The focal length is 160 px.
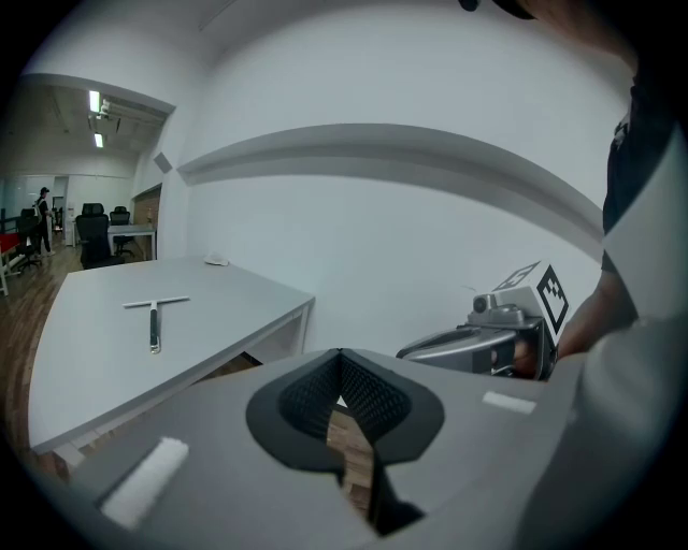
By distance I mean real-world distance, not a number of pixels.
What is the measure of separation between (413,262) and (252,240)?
0.884m

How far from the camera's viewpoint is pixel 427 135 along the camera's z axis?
418 mm

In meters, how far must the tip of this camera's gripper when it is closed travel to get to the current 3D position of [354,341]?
0.723

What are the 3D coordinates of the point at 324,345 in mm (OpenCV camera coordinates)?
(-98, 393, 837)

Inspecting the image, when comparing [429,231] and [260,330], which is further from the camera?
[429,231]

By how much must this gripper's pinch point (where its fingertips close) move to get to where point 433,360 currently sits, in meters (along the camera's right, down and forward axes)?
(0.064, 0.015, -0.001)

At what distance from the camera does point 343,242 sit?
0.709 meters

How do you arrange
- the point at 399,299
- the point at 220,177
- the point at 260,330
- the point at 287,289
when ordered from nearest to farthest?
the point at 260,330
the point at 399,299
the point at 287,289
the point at 220,177

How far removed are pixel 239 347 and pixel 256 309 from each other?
0.175 metres

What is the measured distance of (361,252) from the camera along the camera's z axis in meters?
0.691

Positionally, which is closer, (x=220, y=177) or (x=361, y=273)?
(x=361, y=273)

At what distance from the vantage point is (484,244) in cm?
53.1

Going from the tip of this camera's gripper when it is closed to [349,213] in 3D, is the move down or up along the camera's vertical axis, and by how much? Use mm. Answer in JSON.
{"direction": "up", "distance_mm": 315}

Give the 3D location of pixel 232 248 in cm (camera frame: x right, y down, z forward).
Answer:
(-73.4, -16.6, 96.5)

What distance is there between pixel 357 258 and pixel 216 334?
0.582 meters

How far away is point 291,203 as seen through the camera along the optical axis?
2.504ft

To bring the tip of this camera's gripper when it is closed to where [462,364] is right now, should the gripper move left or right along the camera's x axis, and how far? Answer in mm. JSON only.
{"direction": "right", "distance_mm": 88}

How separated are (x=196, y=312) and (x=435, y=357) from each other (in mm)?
646

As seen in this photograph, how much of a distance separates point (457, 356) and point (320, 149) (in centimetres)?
89.1

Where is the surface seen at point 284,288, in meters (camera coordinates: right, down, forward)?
(-0.298, 0.078, 0.808)

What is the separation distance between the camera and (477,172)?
1.583ft

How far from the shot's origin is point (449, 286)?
59.8cm

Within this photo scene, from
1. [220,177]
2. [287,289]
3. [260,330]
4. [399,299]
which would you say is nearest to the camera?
[260,330]

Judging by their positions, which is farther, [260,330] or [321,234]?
[321,234]

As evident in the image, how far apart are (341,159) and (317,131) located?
161 millimetres

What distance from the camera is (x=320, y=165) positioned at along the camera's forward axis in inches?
26.87

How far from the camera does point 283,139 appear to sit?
616 millimetres
